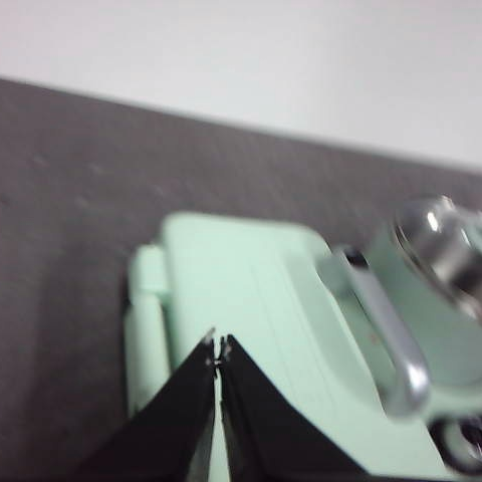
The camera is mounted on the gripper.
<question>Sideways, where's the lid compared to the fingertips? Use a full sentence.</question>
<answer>Centering the tool tip on the lid calls for a sideways translation of 8.9 inches to the right.</answer>
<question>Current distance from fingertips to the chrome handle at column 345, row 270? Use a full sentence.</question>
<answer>The separation between the fingertips and the chrome handle measures 10.2 inches.</answer>
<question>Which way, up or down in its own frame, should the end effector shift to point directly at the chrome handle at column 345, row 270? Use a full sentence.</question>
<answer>In the gripper's own frame, pointing straight at the chrome handle at column 345, row 270 requires the gripper to move down.</answer>
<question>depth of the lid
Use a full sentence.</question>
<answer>From where the picture was taken, the lid is about 16.2 inches away.</answer>
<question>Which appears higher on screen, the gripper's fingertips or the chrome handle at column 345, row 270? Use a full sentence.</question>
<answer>In the image, the chrome handle at column 345, row 270 appears higher than the gripper's fingertips.</answer>
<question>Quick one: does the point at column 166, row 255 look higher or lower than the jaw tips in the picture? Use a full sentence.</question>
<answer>In the picture, the point at column 166, row 255 appears higher than the jaw tips.</answer>
